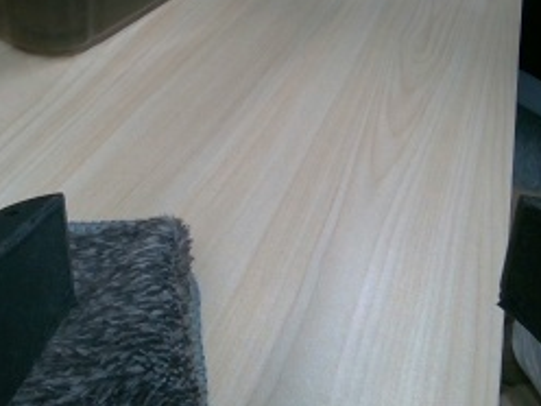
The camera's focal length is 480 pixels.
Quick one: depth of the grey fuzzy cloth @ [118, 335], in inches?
5.2 inches
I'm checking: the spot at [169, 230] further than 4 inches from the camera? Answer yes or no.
yes
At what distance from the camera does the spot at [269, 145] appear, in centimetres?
23.2 centimetres
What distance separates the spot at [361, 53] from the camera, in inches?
11.9 inches
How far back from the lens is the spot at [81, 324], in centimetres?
13.5 centimetres
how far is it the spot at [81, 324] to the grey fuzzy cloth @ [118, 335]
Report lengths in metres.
0.013 metres
